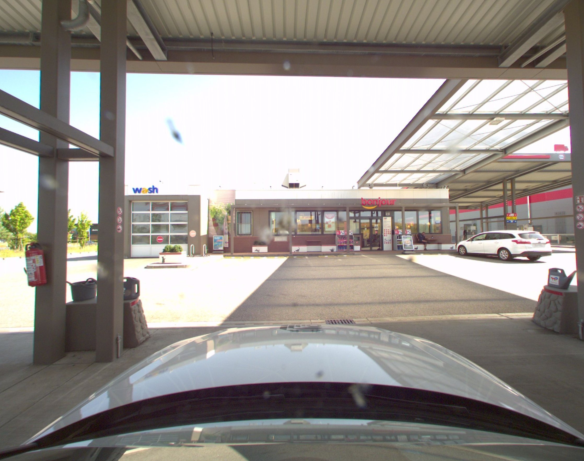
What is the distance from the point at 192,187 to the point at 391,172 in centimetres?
1230

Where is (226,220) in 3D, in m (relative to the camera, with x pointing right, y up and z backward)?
(-4.42, 0.66, -17.40)

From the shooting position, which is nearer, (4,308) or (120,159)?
(120,159)

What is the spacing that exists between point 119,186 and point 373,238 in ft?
66.1

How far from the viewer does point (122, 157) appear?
3257mm

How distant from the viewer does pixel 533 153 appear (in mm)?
16489

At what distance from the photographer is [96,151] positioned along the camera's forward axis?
2.98 m

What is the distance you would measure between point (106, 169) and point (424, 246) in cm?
1836

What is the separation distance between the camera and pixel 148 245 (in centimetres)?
1597

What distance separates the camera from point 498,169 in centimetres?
1926

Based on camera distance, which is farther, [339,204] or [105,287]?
[339,204]

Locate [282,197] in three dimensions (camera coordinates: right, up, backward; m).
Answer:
(-0.63, 2.28, -17.76)

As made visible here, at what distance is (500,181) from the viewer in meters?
21.1

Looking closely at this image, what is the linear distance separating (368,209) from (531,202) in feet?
92.4

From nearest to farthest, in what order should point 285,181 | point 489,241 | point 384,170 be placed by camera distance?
point 489,241
point 384,170
point 285,181

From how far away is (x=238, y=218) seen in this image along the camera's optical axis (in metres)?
17.7

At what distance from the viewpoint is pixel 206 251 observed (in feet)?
54.5

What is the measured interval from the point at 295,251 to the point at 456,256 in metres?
9.57

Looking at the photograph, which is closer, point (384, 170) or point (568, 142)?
point (568, 142)

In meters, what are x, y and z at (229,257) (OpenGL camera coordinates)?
(-3.67, -1.58, -15.14)

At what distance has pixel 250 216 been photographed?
17.7 metres

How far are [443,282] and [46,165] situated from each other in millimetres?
8952

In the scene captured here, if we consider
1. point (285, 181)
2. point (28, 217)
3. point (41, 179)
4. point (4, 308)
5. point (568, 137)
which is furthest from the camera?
point (28, 217)
